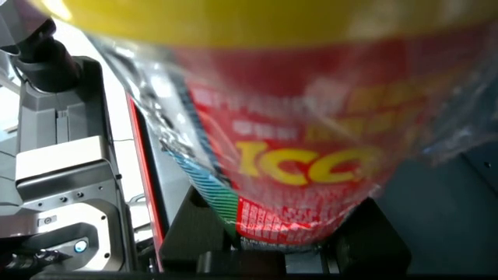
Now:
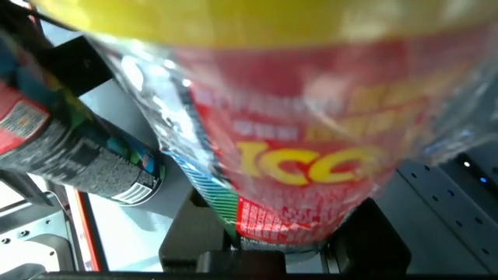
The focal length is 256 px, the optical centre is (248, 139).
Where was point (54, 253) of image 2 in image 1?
[105, 217]
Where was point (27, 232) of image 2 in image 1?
[82, 194]
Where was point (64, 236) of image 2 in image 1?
[114, 203]
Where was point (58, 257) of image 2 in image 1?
[108, 222]
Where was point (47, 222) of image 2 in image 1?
[100, 187]
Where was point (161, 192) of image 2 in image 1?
hidden
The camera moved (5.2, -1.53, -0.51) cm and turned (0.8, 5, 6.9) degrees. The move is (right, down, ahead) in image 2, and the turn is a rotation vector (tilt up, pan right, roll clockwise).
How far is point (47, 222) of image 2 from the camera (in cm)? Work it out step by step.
Match in image 1: (100, 187)
Lens distortion: small
Without the rotation = (100, 187) rotated by (-0.8, -5, -6.9) degrees = (76, 213)
Disparity in x = 76 - 47 = 29 px
Pixels from centre = 76 - 248 = -172 px
Depth = (focal length * move right - pixels from centre * move ahead) / disparity = (256 * 5.2 - (-172) * (-0.51)) / 29 = (1331.2 - 87.72) / 29 = 1243.48 / 29 = 42.9 cm
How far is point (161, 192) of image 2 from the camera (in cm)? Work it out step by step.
Match in image 1: hidden, so can't triangulate
Depth ~ 26.5 cm
